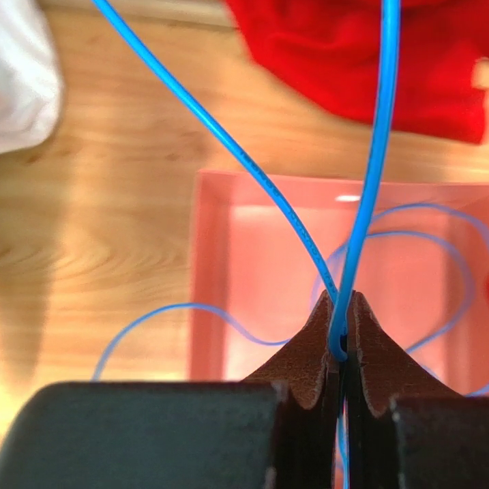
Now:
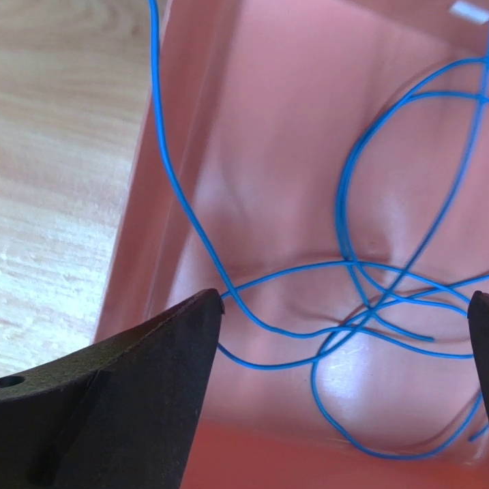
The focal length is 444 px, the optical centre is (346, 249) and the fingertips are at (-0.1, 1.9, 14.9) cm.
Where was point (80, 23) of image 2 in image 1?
[147, 263]
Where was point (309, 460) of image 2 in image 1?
out of view
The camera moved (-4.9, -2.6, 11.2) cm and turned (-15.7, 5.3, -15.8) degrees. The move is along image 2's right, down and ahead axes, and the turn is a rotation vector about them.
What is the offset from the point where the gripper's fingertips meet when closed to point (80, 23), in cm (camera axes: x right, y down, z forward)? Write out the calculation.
Match in image 1: (147, 263)
Lens distortion: too large to triangulate
Depth by eye ≈ 16.6 cm
Right of the camera ≈ -10.1 cm
Down from the camera ≈ -8.6 cm
From the fingertips = (right, down, depth) − fingertips = (-10.1, -8.6, 16.6) − (-0.1, 1.9, 14.9) = (-10.0, -10.5, 1.7) cm
Is that point where the fingertips would close? no
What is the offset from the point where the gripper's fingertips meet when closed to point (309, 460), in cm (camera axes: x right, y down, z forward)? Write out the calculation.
Match in image 1: out of view, so can't triangulate
Depth by eye ≈ 19.3 cm
Right of the camera = (x − centre x) × depth / focal length = (309 − 346) × 19.3 / 444 = -1.6 cm
Down from the camera = (y − centre y) × depth / focal length = (460 − 249) × 19.3 / 444 = 9.2 cm
From the fingertips = (right, down, depth) − fingertips = (-1.6, 9.2, 19.3) − (-0.1, 1.9, 14.9) = (-1.5, 7.3, 4.4) cm
Is that point where the fingertips would close? no
